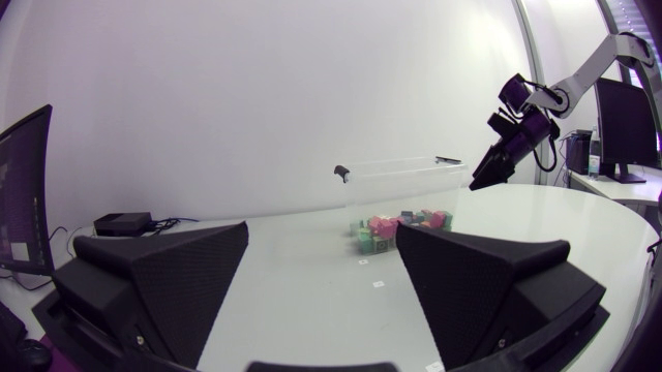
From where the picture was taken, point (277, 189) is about 792 mm away.
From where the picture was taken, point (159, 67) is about 657 mm away.
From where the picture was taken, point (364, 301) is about 324 mm away.
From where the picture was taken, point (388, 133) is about 825 mm away.
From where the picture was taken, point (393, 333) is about 245 mm away.
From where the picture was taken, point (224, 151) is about 746 mm away.
